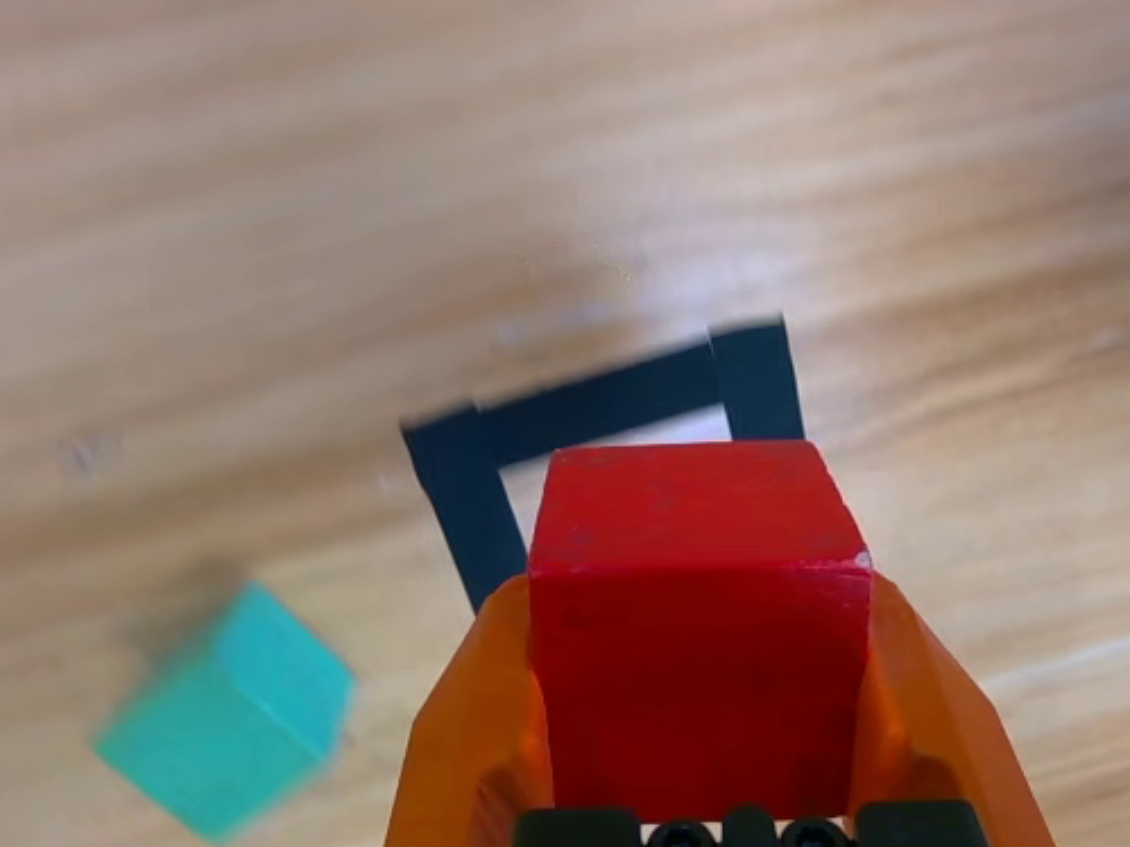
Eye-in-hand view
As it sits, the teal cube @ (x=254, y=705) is 4.1 cm tall.
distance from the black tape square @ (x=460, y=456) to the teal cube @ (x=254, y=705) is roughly 7.9 cm
